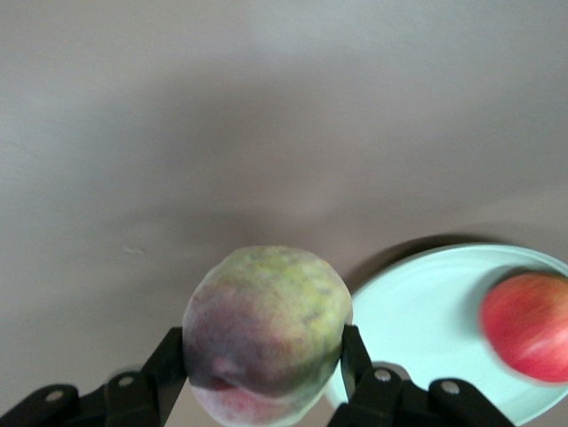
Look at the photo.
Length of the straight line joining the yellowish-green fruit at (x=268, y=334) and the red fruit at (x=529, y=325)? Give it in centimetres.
Just about 18.5cm.
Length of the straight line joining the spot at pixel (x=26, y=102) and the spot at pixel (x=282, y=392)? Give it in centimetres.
Just about 25.4cm.
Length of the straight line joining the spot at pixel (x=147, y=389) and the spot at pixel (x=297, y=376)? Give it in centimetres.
Just about 5.0cm.
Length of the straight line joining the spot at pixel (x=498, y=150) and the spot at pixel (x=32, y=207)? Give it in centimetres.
Just about 35.3cm.
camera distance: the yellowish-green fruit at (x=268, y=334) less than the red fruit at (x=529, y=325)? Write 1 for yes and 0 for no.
1
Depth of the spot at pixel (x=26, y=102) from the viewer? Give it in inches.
Looks like 9.3in.
